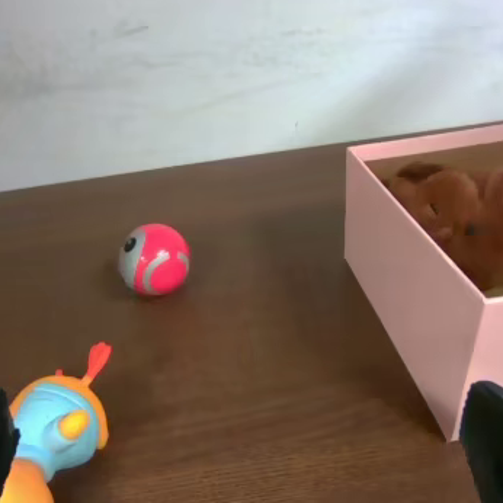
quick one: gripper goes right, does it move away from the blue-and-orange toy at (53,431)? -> Yes
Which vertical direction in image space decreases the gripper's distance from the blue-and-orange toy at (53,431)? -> Down
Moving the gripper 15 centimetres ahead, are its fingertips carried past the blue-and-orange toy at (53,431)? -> Yes
